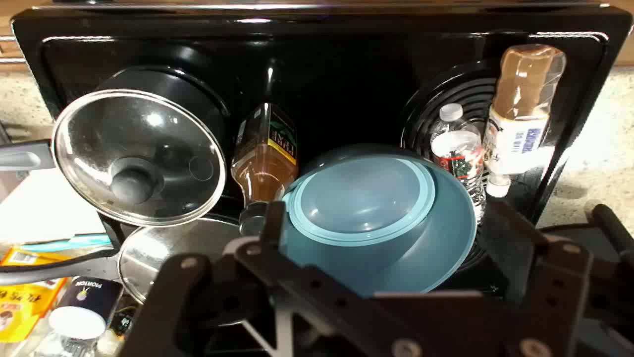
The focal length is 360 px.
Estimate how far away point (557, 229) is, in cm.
76.9
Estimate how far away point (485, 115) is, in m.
0.525
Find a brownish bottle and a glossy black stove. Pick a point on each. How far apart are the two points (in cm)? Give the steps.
Brownish bottle: at (265, 157), depth ≈ 39.9 cm
Glossy black stove: at (359, 65), depth ≈ 47.7 cm
Gap in the image plane ≈ 16.9 cm
Depth gap = 47.7 − 39.9 = 7.8 cm
Total distance = √(gap in the image plane² + depth gap²) = √(16.9² + 7.8²) = 18.6 cm
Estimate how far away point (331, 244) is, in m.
0.599
